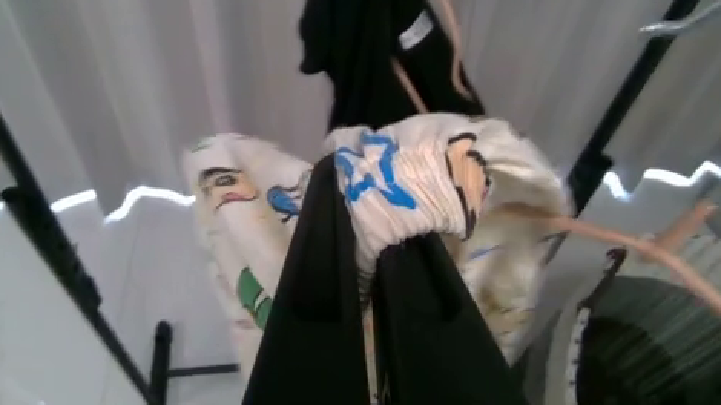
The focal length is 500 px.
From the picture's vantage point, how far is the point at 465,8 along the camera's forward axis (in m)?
1.15

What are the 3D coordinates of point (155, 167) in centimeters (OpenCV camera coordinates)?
(-59.7, -10.0, 141.1)

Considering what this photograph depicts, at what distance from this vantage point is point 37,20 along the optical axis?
0.97m

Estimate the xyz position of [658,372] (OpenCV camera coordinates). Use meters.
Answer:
(0.658, 0.374, 1.182)

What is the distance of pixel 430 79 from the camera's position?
491 millimetres

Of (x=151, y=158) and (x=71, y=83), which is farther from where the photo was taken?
(x=151, y=158)

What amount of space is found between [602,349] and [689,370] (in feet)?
0.54

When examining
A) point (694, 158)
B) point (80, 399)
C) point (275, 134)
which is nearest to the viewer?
point (80, 399)

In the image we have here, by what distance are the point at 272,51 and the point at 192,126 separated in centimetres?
32.1

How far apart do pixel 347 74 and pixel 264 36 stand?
0.68 meters

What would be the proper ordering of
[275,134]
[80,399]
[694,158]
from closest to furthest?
[80,399] → [275,134] → [694,158]

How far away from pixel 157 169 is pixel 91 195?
8.54 inches

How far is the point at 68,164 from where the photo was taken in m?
1.31

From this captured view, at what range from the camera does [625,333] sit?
121.5cm

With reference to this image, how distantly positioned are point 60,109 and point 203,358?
2.299 ft

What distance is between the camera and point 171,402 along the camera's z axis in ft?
3.72

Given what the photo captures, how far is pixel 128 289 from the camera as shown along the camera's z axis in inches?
51.17

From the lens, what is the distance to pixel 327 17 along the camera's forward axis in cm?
50.1

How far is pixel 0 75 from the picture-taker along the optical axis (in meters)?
1.06

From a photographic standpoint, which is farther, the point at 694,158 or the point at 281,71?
the point at 694,158

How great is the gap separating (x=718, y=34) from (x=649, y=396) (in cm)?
93.8

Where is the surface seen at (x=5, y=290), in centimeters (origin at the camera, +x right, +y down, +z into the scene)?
(-93.1, 23.4, 123.1)

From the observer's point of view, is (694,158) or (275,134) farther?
(694,158)
